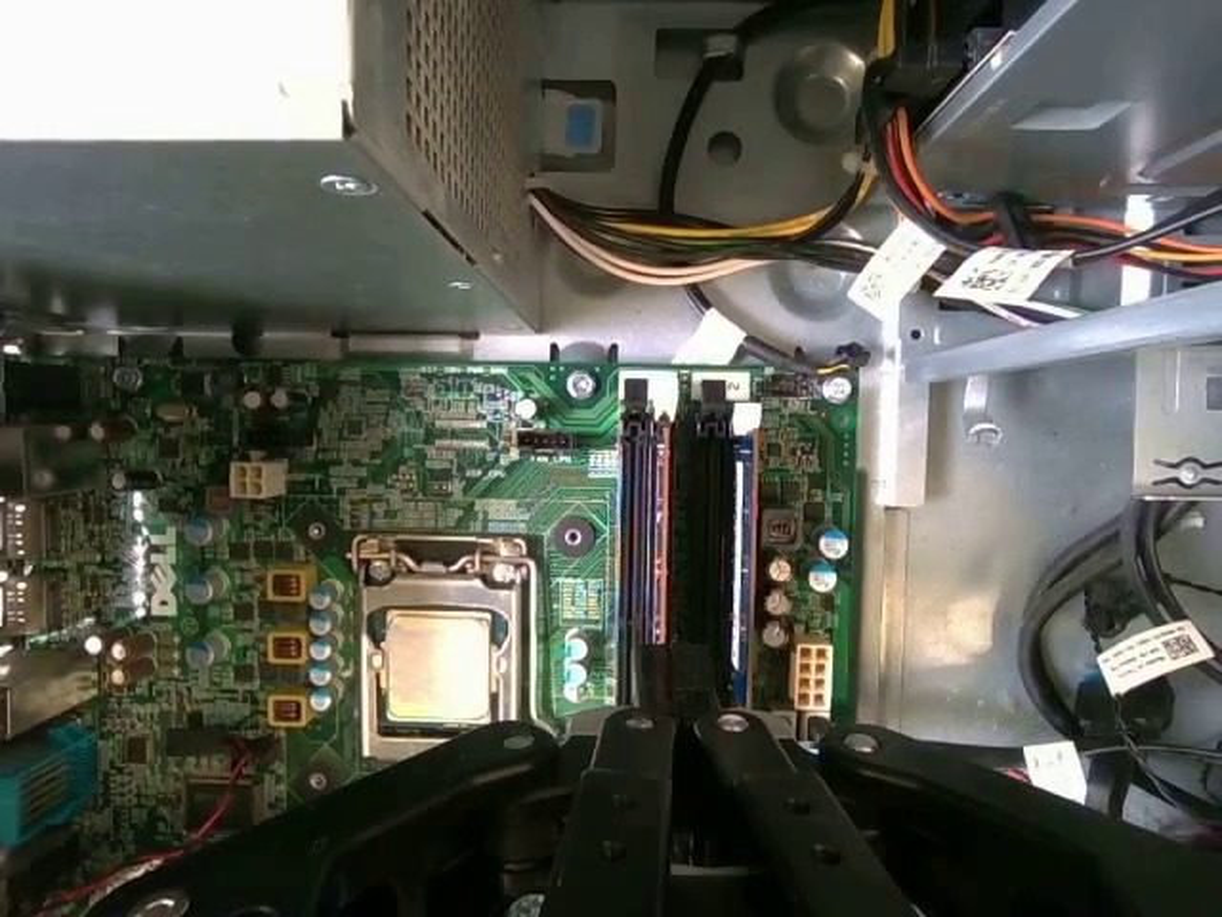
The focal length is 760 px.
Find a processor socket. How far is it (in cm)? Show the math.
Position in the image: (447, 602)
Endpoints: (362, 648), (528, 640)
Span in pixels = √((528 − 362)² + (648 − 640)²) = 166 px
Actual span ≈ 4.8 cm
Depth = focal length × actual span / span in pixels = 760 × 4.8 / 166 = 22.0 cm
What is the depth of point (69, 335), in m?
0.221
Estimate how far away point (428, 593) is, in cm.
21.5
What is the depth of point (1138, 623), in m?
0.210
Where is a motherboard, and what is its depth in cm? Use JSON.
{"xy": [287, 574], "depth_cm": 21.3}
